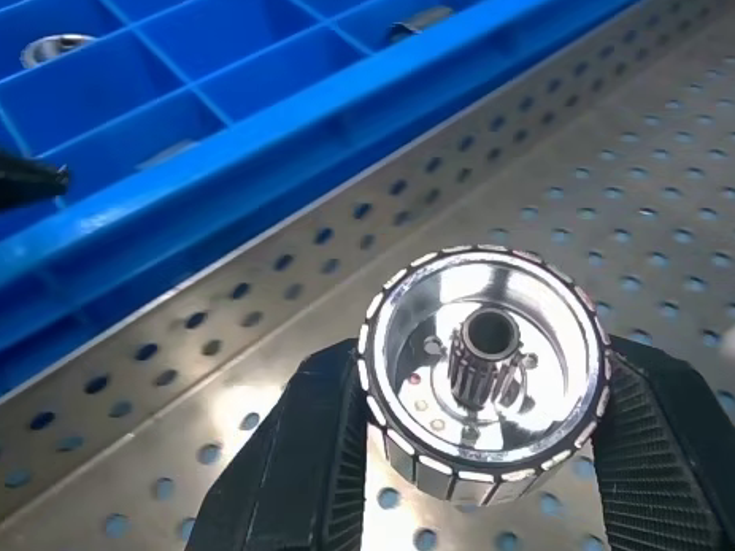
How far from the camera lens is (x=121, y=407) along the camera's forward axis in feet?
0.658

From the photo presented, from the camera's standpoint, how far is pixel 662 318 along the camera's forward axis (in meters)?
0.218

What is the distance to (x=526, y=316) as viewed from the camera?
8.9 centimetres

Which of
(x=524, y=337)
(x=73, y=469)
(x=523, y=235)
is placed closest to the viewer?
(x=524, y=337)

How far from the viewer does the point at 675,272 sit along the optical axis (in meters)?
0.231

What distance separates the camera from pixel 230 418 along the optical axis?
8.22 inches

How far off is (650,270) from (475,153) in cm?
8.0

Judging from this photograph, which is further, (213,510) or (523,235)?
(523,235)

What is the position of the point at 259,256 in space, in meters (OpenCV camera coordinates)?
(-0.033, -0.006, 0.200)

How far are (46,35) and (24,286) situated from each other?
162 mm

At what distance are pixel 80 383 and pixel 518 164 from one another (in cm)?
18.7

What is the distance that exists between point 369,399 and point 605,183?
214mm

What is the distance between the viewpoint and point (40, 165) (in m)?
0.137

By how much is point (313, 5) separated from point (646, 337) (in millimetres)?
212

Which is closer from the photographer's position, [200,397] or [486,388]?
[486,388]

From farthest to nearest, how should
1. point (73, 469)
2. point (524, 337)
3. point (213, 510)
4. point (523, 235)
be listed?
point (523, 235) > point (73, 469) > point (524, 337) > point (213, 510)

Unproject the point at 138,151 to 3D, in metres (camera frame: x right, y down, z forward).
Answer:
(-0.084, -0.046, 0.239)

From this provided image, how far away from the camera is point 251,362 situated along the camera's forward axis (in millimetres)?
218

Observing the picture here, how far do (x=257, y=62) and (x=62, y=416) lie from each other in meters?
0.146

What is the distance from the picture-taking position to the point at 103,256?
0.633 ft

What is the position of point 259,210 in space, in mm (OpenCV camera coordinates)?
(-36, -22, 218)

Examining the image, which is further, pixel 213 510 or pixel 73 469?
pixel 73 469

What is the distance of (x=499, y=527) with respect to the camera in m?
0.182
